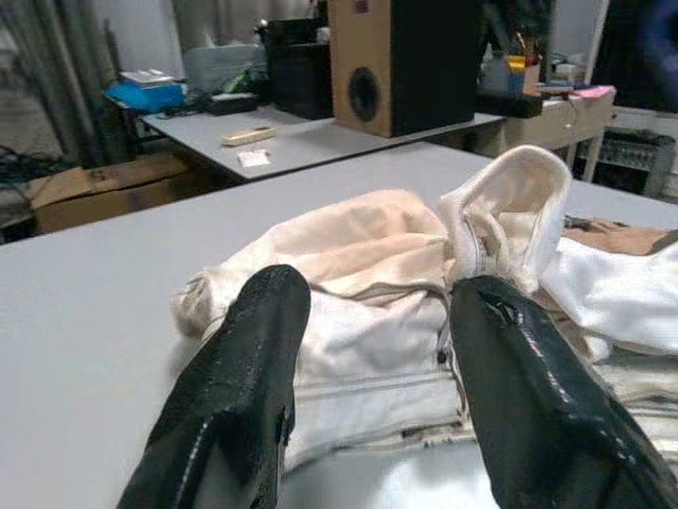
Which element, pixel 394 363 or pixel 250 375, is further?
pixel 394 363

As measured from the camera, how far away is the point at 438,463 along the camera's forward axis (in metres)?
0.260

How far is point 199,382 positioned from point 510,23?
1322 millimetres

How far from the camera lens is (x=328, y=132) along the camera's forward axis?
0.908 m

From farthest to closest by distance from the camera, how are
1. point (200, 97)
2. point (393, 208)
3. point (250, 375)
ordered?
point (200, 97) > point (393, 208) > point (250, 375)

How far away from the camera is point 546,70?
4.084ft

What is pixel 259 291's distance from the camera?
86 millimetres

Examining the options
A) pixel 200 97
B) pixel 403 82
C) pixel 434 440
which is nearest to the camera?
pixel 434 440

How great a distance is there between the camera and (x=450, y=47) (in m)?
0.854

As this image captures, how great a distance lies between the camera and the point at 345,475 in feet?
0.836

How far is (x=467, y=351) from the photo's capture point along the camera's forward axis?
0.090 meters

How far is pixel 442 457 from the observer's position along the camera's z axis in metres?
0.264

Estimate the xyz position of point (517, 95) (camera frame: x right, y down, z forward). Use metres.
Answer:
(0.401, -0.360, 0.979)

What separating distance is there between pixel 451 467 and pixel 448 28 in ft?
2.700

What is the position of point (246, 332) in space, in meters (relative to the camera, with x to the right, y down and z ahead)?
(-0.016, 0.013, 0.071)

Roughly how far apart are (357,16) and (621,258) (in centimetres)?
73.0

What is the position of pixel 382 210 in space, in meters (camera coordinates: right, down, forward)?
(0.041, -0.043, 0.439)

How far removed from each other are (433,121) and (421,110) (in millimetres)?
44

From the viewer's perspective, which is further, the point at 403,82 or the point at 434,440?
the point at 403,82

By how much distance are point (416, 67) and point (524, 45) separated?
1.483 ft

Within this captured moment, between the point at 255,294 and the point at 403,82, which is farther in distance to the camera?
the point at 403,82

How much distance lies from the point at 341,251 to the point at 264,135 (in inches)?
22.75

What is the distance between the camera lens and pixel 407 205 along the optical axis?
17.79 inches
